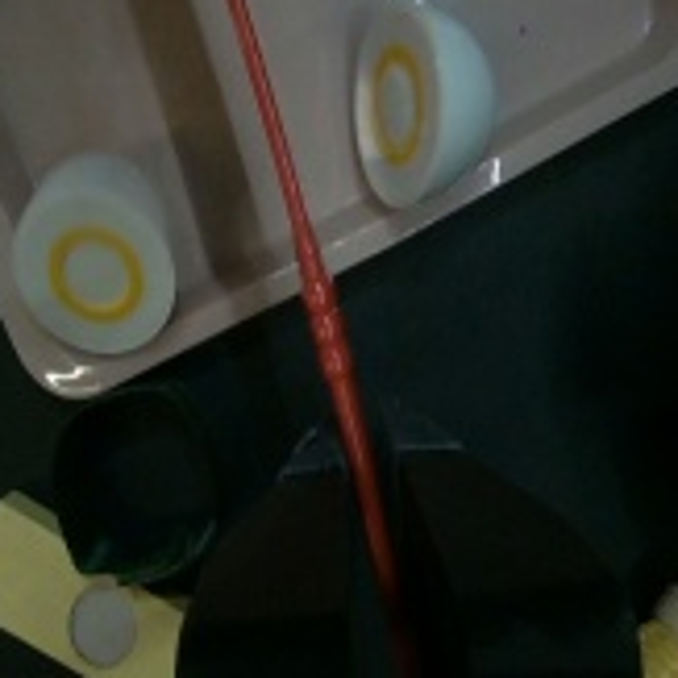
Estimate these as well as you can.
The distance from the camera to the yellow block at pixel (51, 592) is 19.4 centimeters.
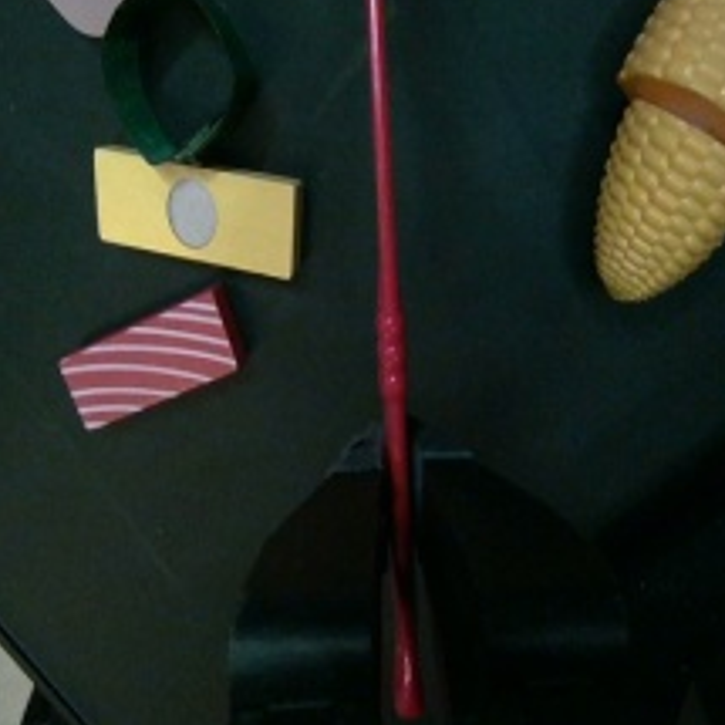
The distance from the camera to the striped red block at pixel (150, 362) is 21.2 centimeters.
